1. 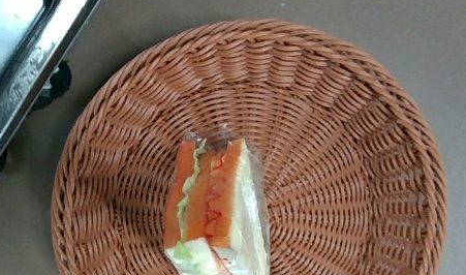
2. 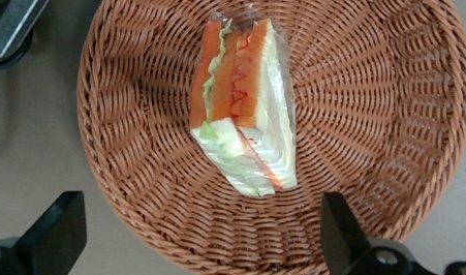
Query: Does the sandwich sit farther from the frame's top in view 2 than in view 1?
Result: no
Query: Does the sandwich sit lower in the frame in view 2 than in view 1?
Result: no
